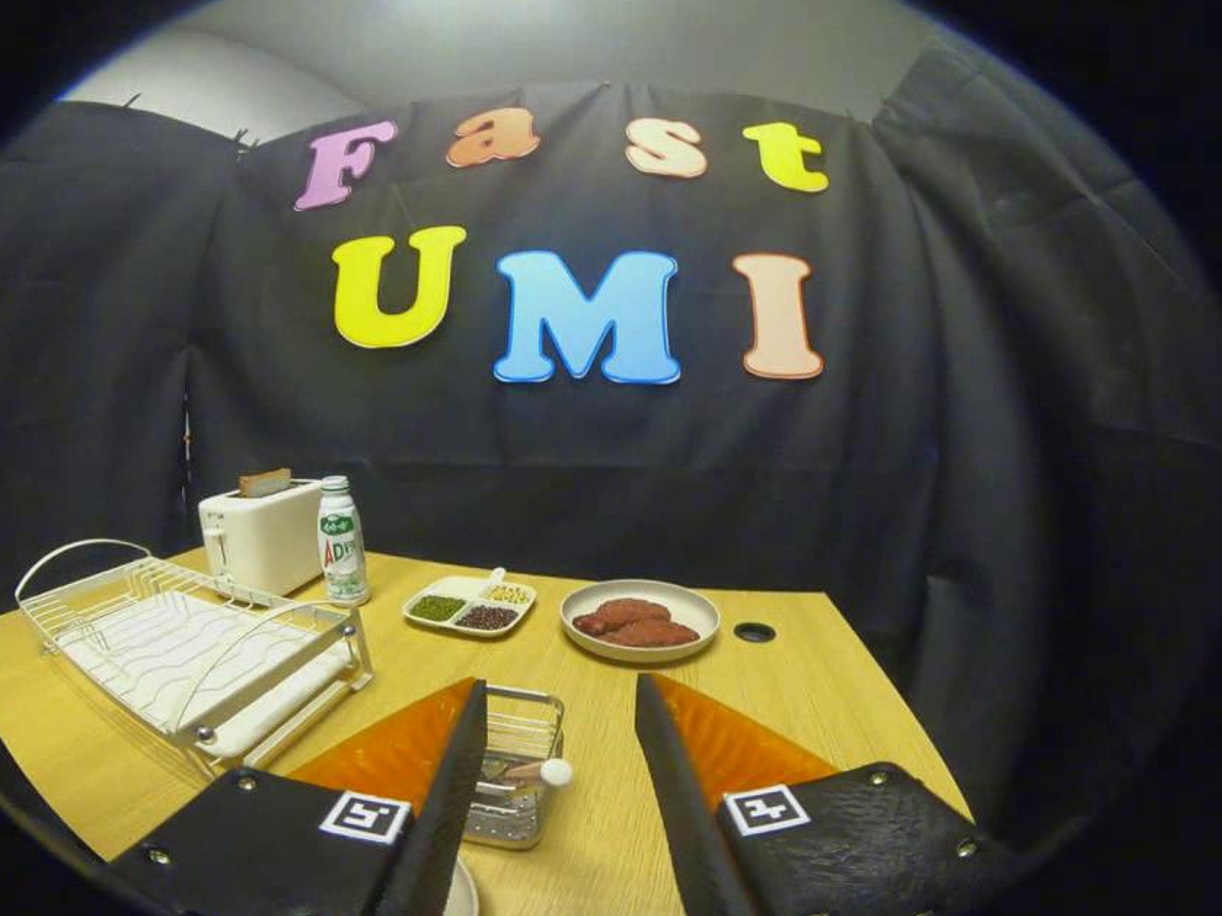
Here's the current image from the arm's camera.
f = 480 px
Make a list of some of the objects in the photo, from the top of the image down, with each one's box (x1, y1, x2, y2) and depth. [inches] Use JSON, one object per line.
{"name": "yellow letter U", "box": [332, 226, 466, 348], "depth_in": 34.5}
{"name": "blue letter M", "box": [494, 250, 680, 384], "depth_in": 32.6}
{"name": "white bottle", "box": [319, 476, 368, 604], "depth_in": 23.0}
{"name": "white toaster", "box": [200, 479, 322, 596], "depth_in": 22.1}
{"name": "white divided tray", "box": [402, 569, 536, 638], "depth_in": 25.8}
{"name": "white plate", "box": [561, 580, 721, 664], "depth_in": 23.7}

